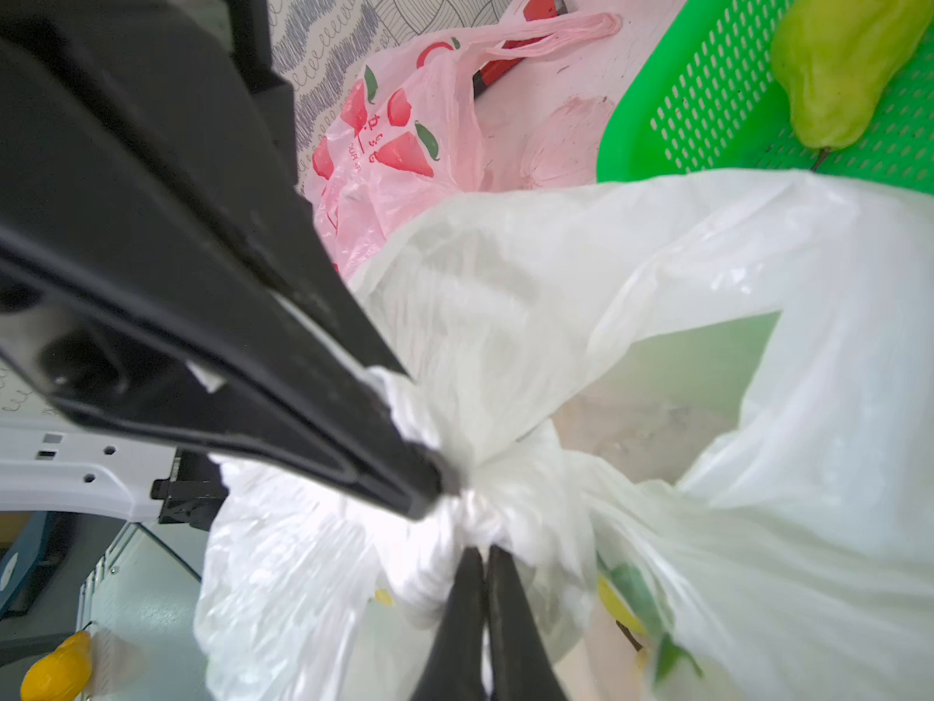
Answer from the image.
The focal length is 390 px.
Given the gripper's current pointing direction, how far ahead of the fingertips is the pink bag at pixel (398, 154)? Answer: About 0.30 meters.
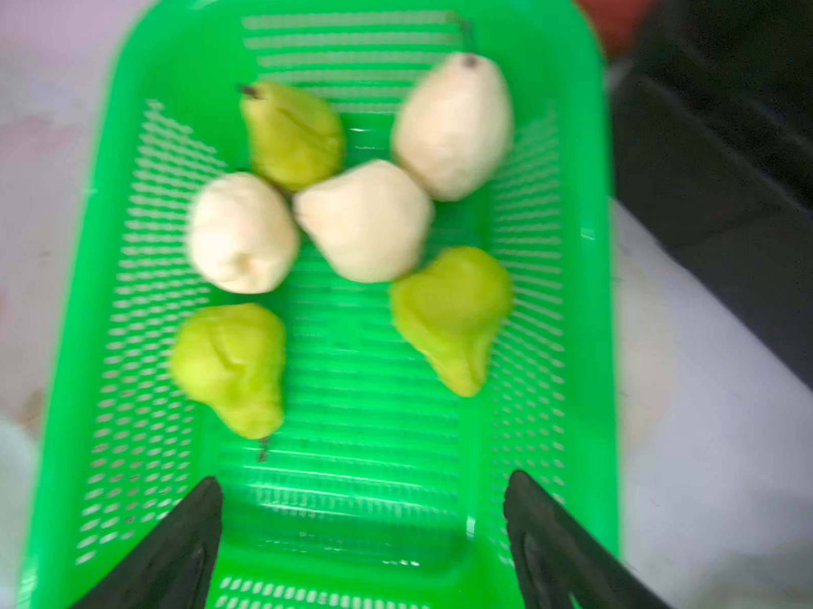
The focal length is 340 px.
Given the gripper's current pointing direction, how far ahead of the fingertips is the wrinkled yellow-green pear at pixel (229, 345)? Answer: About 0.11 meters.
